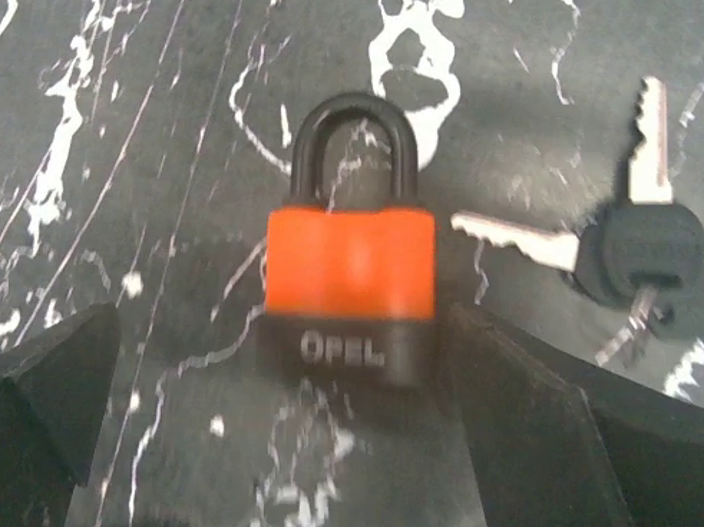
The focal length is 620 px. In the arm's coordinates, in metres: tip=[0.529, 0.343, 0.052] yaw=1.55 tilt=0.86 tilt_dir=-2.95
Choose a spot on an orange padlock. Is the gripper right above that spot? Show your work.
Orange padlock: at (349, 274)
Spot straight below the gripper: (264, 306)
Error right in the image ≈ 0.021 m
Error up in the image ≈ 0.008 m
Image right, in the arm's axes = (cos(yaw), sin(yaw)) = (cos(1.55), sin(1.55)) = (0.021, 1.000)
Image up, in the arm's axes = (-sin(yaw), cos(yaw)) = (-1.000, 0.021)
Move = error right × image right + error up × image up = 0.021 × (0.021, 1.000) + 0.008 × (-1.000, 0.021) = (-0.008, 0.021) m
Goal = tip + move = (0.529, 0.343) + (-0.008, 0.021) = (0.521, 0.364) m
Length of the move = √((-0.008)² + 0.021²) = 0.022 m
Lined up (within 0.02 m)? 0.022 ≥ 0.02, so no
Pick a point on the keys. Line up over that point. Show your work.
Keys: at (657, 245)
Spot straight below the gripper: (264, 306)
Error right in the image ≈ 0.093 m
Error up in the image ≈ 0.015 m
Image right, in the arm's axes = (cos(yaw), sin(yaw)) = (cos(1.55), sin(1.55)) = (0.021, 1.000)
Image up, in the arm's axes = (-sin(yaw), cos(yaw)) = (-1.000, 0.021)
Move = error right × image right + error up × image up = 0.093 × (0.021, 1.000) + 0.015 × (-1.000, 0.021) = (-0.013, 0.093) m
Goal = tip + move = (0.529, 0.343) + (-0.013, 0.093) = (0.516, 0.436) m
Length of the move = √((-0.013)² + 0.093²) = 0.094 m
Lined up before the move (within 0.02 m)? 0.094 ≥ 0.02, so no
